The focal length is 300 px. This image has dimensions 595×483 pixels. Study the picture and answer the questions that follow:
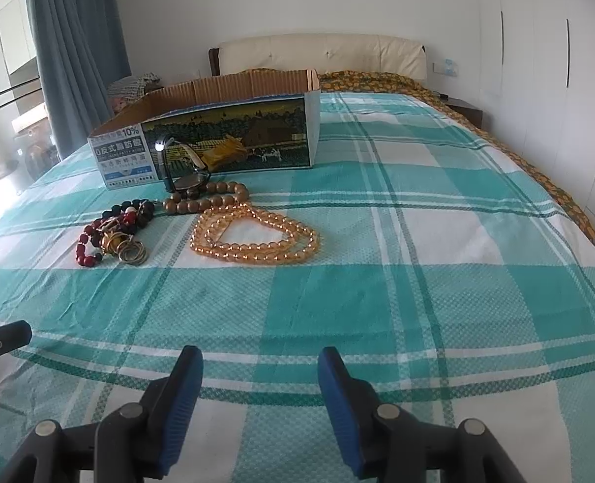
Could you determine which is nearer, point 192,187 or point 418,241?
point 418,241

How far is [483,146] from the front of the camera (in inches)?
15.20

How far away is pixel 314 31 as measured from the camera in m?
2.050

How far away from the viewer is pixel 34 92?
1.306 metres

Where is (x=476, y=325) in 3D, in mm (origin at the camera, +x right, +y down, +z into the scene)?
(110, 47, 154)

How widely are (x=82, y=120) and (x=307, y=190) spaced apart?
1.914 meters

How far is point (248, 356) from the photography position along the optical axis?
0.150 meters

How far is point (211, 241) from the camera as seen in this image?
0.229m

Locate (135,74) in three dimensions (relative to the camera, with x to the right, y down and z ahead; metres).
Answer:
(-1.424, -1.613, 2.213)

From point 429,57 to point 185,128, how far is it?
2.719 meters

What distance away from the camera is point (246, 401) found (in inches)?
5.06

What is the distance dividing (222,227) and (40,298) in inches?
7.04

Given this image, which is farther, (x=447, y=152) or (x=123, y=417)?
(x=447, y=152)

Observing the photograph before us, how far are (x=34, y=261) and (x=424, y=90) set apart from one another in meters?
2.554

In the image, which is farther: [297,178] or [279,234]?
[297,178]

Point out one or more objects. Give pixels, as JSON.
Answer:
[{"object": "amber bead necklace", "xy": [254, 239]}]

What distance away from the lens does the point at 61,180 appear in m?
0.431

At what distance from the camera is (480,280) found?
0.184m
